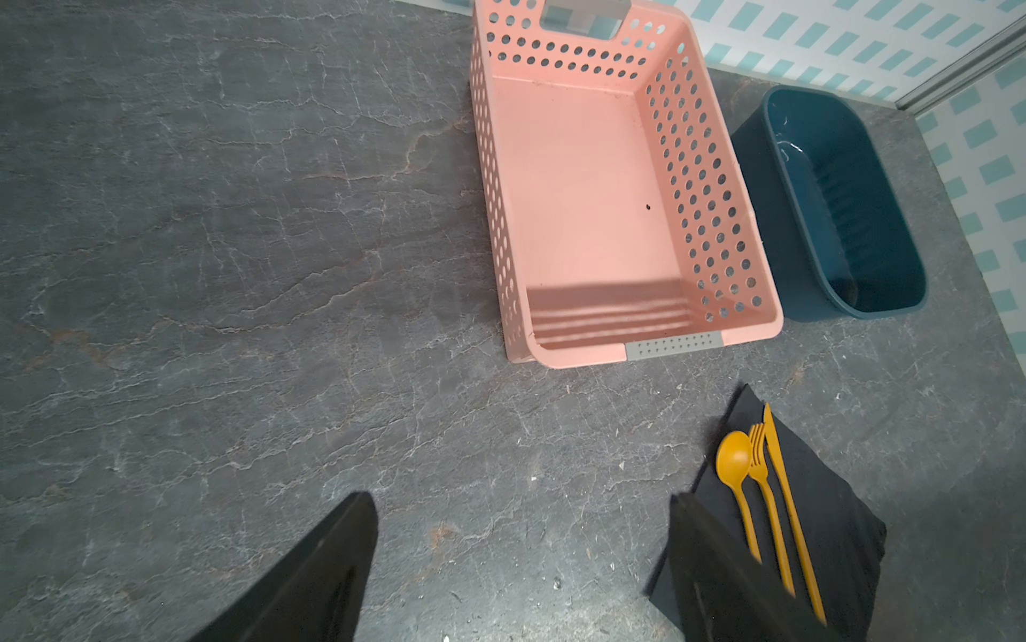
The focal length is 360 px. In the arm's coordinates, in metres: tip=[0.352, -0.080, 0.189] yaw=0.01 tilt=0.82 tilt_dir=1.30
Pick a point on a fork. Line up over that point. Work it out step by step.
Fork: at (756, 471)
Spot straight below the gripper: (445, 466)
Error right in the image ≈ 0.280 m
Error up in the image ≈ -0.013 m
Image right, in the arm's axes = (cos(yaw), sin(yaw)) = (cos(0.01), sin(0.01)) = (1.000, 0.010)
Image up, in the arm's axes = (-sin(yaw), cos(yaw)) = (-0.010, 1.000)
Move = error right × image right + error up × image up = 0.280 × (1.000, 0.010) + (-0.013) × (-0.010, 1.000) = (0.280, -0.010) m
Goal = tip + move = (0.352, -0.080) + (0.280, -0.010) = (0.632, -0.090) m
Length of the move = √(0.280² + (-0.010)²) = 0.280 m
Lined up before the move (within 0.02 m)? 0.280 ≥ 0.02, so no
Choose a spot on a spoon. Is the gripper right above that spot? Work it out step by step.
Spoon: at (735, 446)
Spot straight below the gripper: (445, 466)
Error right in the image ≈ 0.248 m
Error up in the image ≈ 0.009 m
Image right, in the arm's axes = (cos(yaw), sin(yaw)) = (cos(0.01), sin(0.01)) = (1.000, 0.010)
Image up, in the arm's axes = (-sin(yaw), cos(yaw)) = (-0.010, 1.000)
Move = error right × image right + error up × image up = 0.248 × (1.000, 0.010) + 0.009 × (-0.010, 1.000) = (0.248, 0.011) m
Goal = tip + move = (0.352, -0.080) + (0.248, 0.011) = (0.600, -0.069) m
Length of the move = √(0.248² + 0.011²) = 0.248 m
Lined up (within 0.02 m)? 0.248 ≥ 0.02, so no
